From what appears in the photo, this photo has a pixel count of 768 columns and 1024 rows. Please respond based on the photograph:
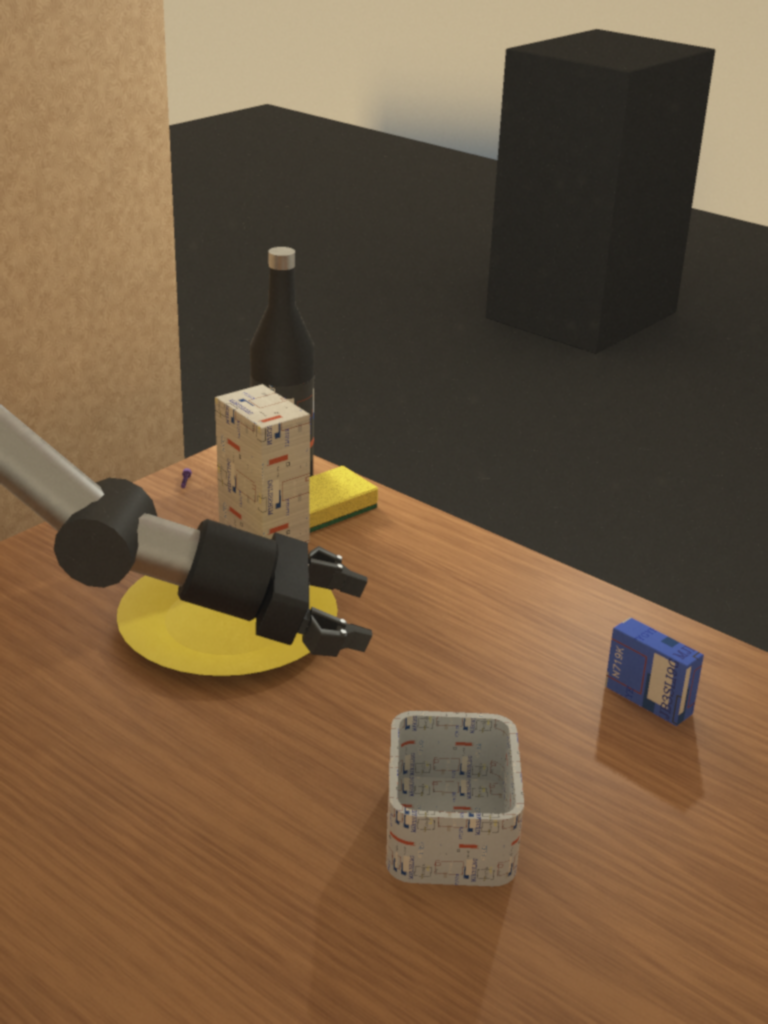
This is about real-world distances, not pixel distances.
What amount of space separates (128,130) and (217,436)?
43.4 cm

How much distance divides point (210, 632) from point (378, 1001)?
1.614 ft

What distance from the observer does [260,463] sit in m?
1.46

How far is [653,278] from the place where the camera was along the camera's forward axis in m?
4.58

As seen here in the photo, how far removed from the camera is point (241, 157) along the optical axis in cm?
641.0

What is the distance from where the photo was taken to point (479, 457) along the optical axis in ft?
12.38

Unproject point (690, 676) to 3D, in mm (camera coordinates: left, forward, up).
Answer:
(-288, 1258, -154)

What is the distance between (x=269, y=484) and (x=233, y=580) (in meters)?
0.42

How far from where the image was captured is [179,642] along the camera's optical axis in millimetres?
1365

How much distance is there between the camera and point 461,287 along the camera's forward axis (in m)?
4.96

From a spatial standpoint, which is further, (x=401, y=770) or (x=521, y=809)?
(x=401, y=770)

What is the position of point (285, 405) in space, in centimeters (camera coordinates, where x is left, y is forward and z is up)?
(10.9, 148.5, 11.8)

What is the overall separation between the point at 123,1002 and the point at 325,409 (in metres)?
3.10

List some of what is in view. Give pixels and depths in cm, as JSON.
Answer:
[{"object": "bin", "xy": [454, 781], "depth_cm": 119.7}]

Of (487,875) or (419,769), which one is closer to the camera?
(487,875)

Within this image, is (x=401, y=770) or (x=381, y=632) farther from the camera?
(x=381, y=632)

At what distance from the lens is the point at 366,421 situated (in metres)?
3.95

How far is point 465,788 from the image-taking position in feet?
3.90
